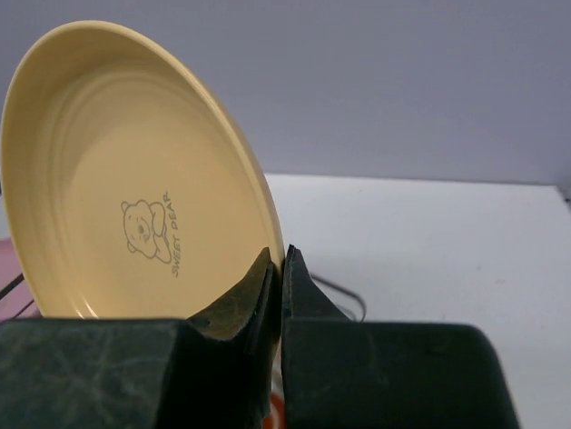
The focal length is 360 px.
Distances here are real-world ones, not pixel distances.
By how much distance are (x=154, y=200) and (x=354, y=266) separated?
0.447 metres

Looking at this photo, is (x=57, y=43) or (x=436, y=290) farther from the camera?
(x=436, y=290)

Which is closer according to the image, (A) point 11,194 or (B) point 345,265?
(A) point 11,194

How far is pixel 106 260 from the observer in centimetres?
21.6

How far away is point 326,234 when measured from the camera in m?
0.629

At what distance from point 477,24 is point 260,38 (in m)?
0.311

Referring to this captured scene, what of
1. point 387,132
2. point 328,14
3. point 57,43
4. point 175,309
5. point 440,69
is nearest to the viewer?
point 57,43

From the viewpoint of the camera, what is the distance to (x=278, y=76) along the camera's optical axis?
57.5 cm

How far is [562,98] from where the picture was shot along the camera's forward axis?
1.849 ft

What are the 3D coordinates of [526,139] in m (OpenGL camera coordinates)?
(0.437, 0.135, -0.628)

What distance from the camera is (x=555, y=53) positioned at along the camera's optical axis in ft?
1.677

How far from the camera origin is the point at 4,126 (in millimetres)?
196

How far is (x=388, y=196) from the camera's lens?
27.03 inches

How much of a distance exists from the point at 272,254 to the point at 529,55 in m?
0.594

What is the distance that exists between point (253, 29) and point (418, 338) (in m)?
0.568

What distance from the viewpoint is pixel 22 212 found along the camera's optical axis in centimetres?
22.0

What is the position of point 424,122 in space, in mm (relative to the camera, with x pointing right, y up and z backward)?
(244, 161, -617)

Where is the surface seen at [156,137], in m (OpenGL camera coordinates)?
(-0.063, 0.038, -0.177)

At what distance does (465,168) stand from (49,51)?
69.7 cm

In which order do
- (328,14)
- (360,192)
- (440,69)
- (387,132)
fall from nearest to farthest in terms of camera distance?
(328,14)
(440,69)
(387,132)
(360,192)

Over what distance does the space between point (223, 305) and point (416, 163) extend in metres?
0.668

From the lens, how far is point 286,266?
11.9 cm

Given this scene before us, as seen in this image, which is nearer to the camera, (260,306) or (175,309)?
(260,306)
